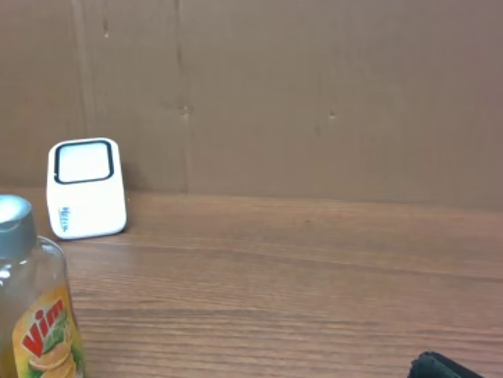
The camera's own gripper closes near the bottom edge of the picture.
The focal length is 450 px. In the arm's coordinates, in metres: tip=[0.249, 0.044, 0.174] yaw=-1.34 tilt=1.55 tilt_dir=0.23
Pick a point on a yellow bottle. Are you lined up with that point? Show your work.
Yellow bottle: pixel (20, 295)
Spot straight below the gripper: below the picture
Offset right in the picture ≈ -0.097 m
Offset up in the picture ≈ 0.129 m
Picture right, in the arm's axes = (cos(yaw), sin(yaw)) = (cos(-1.34), sin(-1.34)) = (0.229, -0.973)
Picture up, in the arm's axes = (-sin(yaw), cos(yaw)) = (0.973, 0.229)
Move = offset right × picture right + offset up × picture up = -0.097 × (0.229, -0.973) + 0.129 × (0.973, 0.229) = (0.103, 0.124) m
New position = tip + move = (0.249, 0.044) + (0.103, 0.124) = (0.352, 0.168) m
Distance to move = √(0.103² + 0.124²) = 0.161 m
Lined up (within 0.02 m)? 0.161 ≥ 0.02, so no
